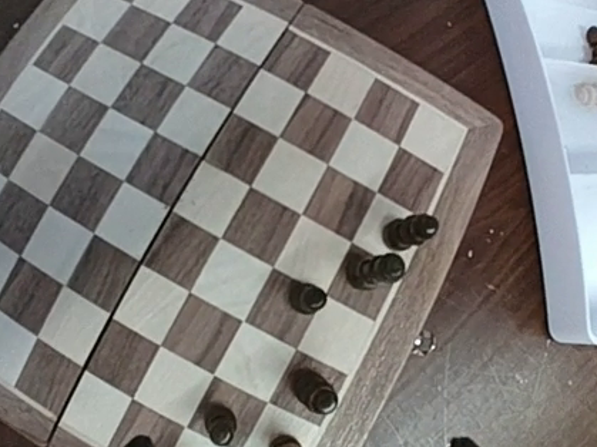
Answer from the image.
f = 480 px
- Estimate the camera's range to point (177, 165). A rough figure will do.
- 24 cm.
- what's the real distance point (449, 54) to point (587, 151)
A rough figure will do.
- 13 cm.
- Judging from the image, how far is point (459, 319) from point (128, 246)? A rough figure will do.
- 19 cm.
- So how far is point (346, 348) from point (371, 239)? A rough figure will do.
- 6 cm.
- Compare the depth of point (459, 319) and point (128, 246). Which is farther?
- Point (459, 319).
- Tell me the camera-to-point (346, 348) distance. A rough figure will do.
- 24 cm.
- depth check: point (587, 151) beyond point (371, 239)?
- Yes.
